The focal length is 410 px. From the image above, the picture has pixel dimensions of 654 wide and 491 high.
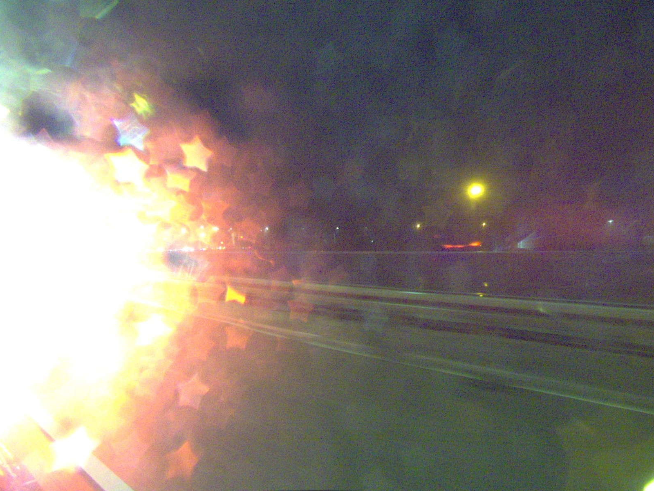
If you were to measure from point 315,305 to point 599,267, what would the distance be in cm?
518

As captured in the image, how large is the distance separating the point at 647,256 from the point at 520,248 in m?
1.84

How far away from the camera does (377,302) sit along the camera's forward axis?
6.20 meters

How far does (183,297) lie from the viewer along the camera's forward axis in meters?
10.8

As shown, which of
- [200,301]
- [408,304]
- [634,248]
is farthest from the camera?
[200,301]

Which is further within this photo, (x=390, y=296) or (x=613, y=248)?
(x=613, y=248)

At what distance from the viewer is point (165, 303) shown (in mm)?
10447

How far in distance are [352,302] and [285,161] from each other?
4.49 metres

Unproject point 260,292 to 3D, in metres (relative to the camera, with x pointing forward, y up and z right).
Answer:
(8.14, -0.92, -1.33)

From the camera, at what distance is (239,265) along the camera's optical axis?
1379 centimetres

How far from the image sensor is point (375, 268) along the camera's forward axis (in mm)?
9837

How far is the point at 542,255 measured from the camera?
7441 mm

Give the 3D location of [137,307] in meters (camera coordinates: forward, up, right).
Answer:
(8.37, -1.24, -3.93)

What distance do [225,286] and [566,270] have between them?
22.2 feet

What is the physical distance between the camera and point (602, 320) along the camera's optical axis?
4.39m

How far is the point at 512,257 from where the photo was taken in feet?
25.8

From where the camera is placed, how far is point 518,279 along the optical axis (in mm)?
7798

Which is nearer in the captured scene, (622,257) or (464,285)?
(622,257)

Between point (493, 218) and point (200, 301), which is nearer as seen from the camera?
point (200, 301)

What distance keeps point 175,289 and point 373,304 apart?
8300 millimetres

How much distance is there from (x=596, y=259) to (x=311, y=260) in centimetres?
672

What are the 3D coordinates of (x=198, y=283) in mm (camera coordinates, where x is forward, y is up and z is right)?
(9928, -902, -3148)

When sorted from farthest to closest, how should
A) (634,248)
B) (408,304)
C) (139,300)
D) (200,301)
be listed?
1. (200,301)
2. (139,300)
3. (634,248)
4. (408,304)
